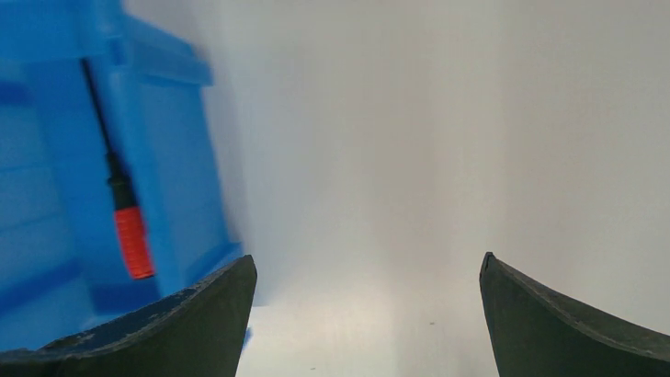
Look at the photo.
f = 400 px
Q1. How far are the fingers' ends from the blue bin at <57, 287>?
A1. Around 0.283 meters to the blue bin at <57, 287>.

